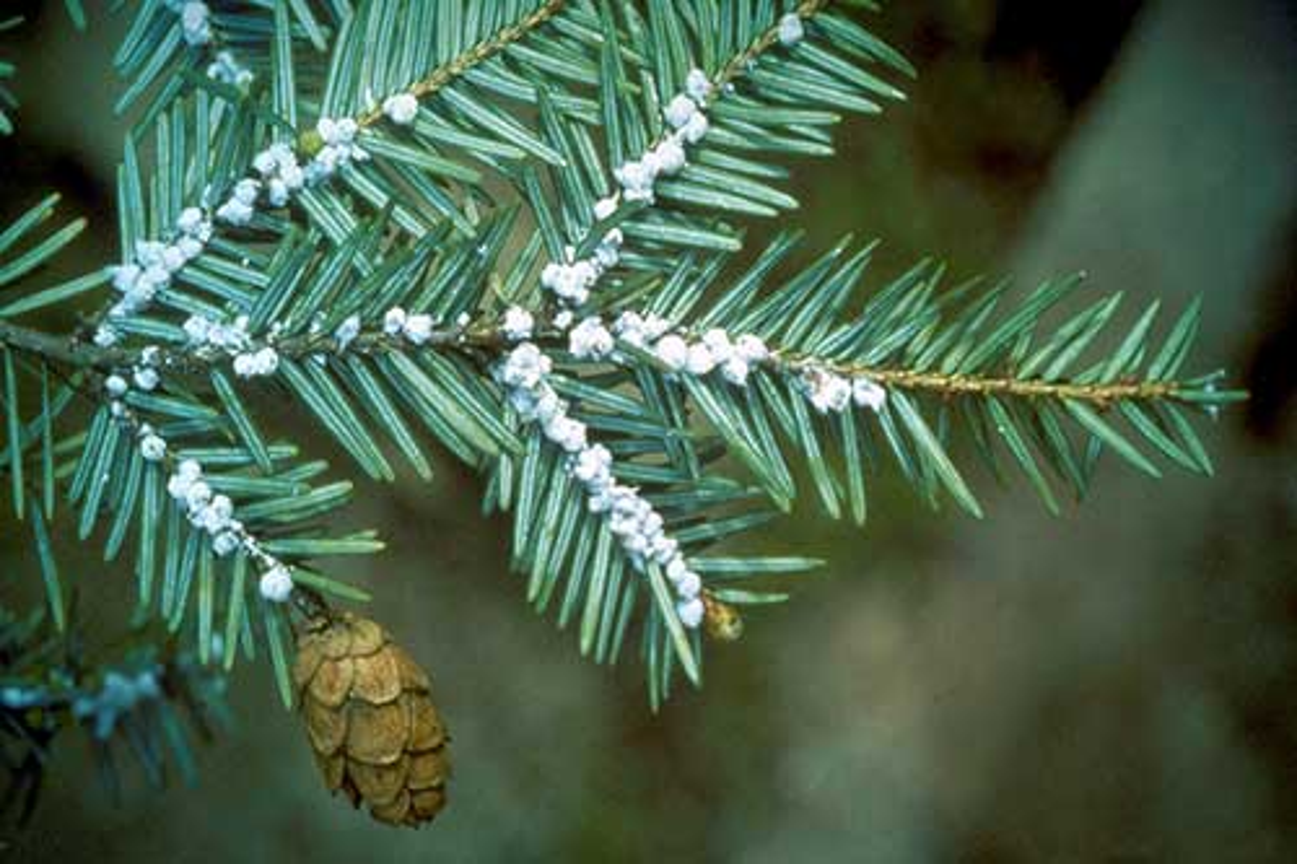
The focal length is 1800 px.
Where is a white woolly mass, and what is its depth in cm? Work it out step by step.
Pixel: (597, 473)
Edges: (514, 348), (701, 621)
Apparent span = √((701 - 514)² + (621 - 348)²) = 331 px
True span ≈ 2.9 cm
Distance = focal length · true span / apparent span = 1800 · 2.9 / 331 = 15.8 cm
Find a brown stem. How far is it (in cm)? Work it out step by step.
Pixel: (997, 382)
Edges: (779, 361), (1178, 393)
Apparent span = √((1178 - 779)² + (393 - 361)²) = 400 px
True span ≈ 3.4 cm
Distance = focal length · true span / apparent span = 1800 · 3.4 / 400 = 15.3 cm
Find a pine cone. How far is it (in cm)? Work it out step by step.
Pixel: (372, 720)
Edges: (322, 621), (421, 821)
Apparent span = √((421 - 322)² + (821 - 621)²) = 223 px
True span ≈ 1.9 cm
Distance = focal length · true span / apparent span = 1800 · 1.9 / 223 = 15.3 cm
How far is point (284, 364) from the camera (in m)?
0.15
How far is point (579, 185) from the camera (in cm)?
15.6
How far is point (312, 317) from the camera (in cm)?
15.3
